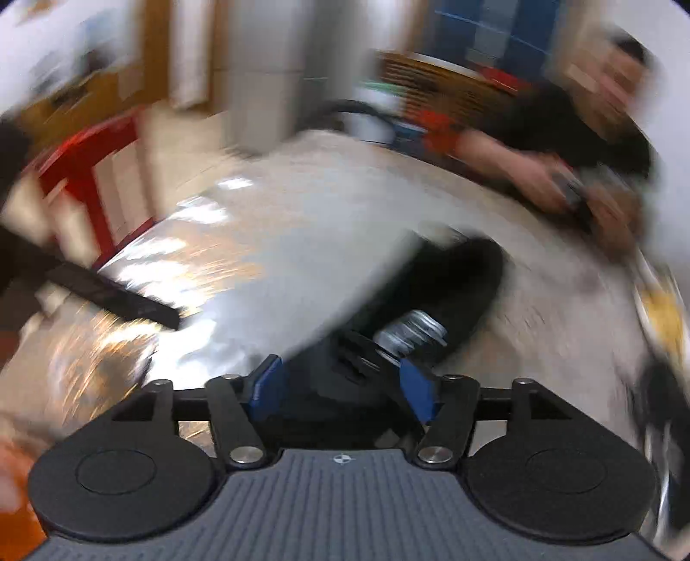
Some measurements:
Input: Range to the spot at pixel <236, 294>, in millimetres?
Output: 325 mm.
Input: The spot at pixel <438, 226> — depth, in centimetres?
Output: 48.8 cm.
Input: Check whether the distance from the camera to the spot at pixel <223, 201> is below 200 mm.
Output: No.
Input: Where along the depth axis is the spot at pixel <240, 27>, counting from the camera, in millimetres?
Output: 1477 mm.
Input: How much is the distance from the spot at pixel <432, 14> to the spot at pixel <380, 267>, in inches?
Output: 92.2 in.
